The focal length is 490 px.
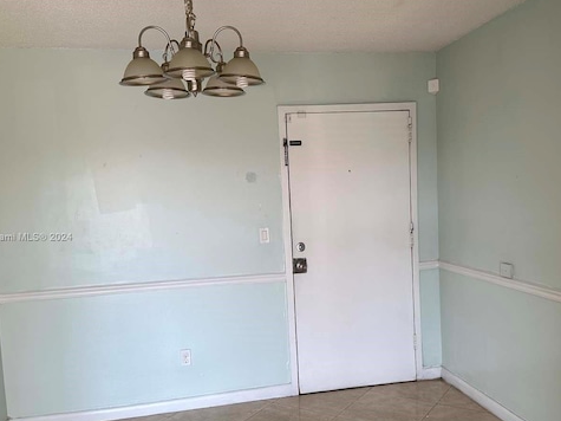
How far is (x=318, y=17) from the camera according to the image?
2.77 m

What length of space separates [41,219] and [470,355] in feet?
9.85

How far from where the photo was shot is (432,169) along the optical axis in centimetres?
365

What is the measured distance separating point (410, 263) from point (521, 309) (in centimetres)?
100

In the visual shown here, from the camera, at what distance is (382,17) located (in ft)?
9.20

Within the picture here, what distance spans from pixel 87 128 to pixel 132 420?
1955 mm

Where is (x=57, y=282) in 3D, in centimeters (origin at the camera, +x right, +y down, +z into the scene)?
(-146, 47, 323)

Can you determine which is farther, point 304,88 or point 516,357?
point 304,88

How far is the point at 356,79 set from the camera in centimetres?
356

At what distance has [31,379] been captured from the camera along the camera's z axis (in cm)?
321

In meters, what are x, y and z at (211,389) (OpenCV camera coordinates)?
(-0.48, 1.26, 3.40)

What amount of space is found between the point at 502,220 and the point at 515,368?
2.88 feet

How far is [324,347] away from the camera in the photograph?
11.6ft

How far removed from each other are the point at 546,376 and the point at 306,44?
246 centimetres

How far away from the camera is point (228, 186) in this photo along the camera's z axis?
11.1 ft

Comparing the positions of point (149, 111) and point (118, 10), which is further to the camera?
point (149, 111)

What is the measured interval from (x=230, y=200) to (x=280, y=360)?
1.20m

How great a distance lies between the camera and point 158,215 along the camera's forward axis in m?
3.32

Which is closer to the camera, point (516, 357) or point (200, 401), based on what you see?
point (516, 357)

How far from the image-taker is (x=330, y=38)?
125 inches

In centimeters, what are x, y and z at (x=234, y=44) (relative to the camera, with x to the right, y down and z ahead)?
(-29, -106, 322)
